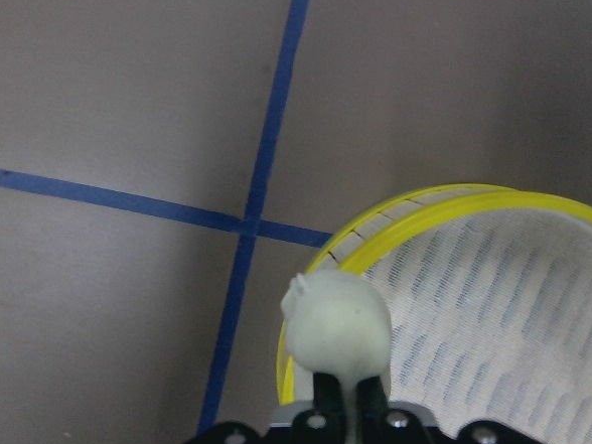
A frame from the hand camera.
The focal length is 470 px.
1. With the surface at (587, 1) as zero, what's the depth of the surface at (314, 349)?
-11.2cm
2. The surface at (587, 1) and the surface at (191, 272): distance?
28.8cm
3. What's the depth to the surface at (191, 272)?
28.1cm
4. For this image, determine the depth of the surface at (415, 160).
27.8cm
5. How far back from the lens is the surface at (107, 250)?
27.7cm
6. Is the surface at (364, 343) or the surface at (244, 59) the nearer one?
the surface at (364, 343)
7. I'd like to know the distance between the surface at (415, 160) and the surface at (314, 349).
15.8cm
